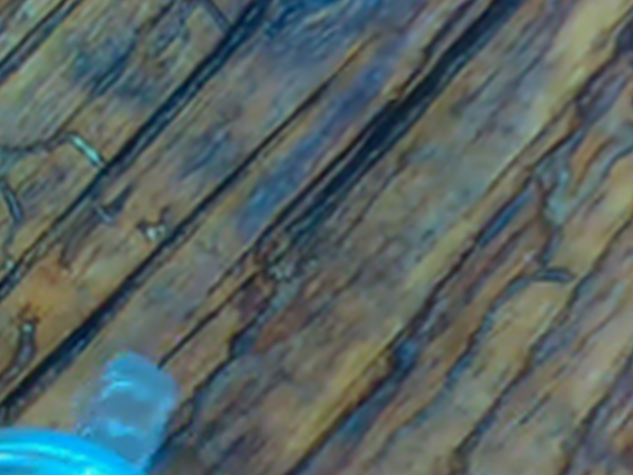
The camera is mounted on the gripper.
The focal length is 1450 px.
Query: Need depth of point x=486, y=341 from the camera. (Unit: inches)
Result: 17.6
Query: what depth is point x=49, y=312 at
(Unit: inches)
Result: 16.9
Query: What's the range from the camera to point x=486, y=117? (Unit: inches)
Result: 17.9
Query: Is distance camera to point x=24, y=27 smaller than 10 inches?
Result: no
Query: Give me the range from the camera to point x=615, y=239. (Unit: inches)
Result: 18.0
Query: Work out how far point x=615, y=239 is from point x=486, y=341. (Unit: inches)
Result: 1.9
